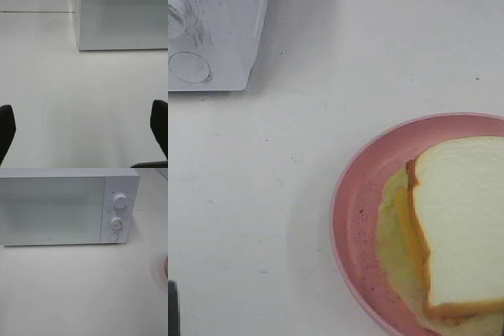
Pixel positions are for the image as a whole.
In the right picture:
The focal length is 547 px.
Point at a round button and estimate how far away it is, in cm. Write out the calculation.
Pixel: (189, 66)
Edge pixels: (169, 67), (209, 67)
Span in the image = 209 − 169 = 40 px
Physical span ≈ 3.5 cm
Depth = focal length × physical span ÷ span in the image = 547 × 3.5 ÷ 40 = 47.9 cm
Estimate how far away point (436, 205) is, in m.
0.379
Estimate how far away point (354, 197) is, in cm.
43.5
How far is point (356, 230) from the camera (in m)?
0.422
